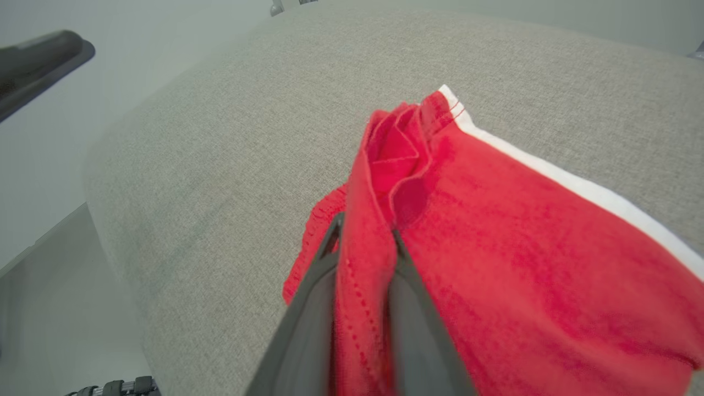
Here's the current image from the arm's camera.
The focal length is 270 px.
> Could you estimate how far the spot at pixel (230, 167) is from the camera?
About 236 millimeters.
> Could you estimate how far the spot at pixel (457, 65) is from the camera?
About 241 millimeters.
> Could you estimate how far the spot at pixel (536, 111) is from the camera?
About 191 millimeters.
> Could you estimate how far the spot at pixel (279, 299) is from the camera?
About 161 millimeters.
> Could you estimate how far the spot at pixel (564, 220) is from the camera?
About 142 millimeters.
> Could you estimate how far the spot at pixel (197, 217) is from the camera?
About 217 millimeters.
